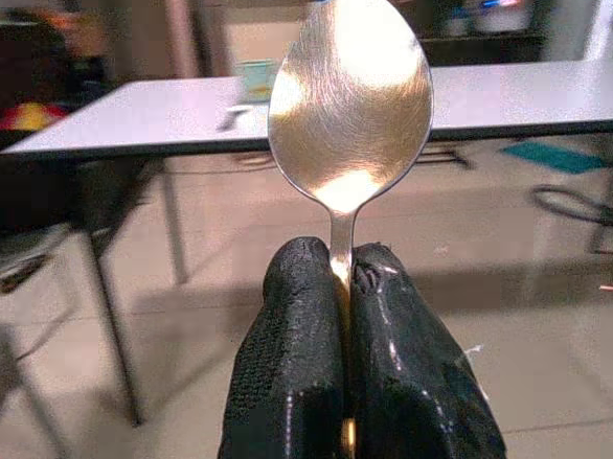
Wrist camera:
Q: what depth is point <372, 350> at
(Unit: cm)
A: 6.5
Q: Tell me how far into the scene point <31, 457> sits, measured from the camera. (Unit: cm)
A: 88.7
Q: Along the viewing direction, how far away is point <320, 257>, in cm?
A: 9.0
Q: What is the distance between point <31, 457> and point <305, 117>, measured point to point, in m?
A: 1.087
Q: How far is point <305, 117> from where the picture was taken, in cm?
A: 11.5
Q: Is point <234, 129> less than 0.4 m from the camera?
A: nope
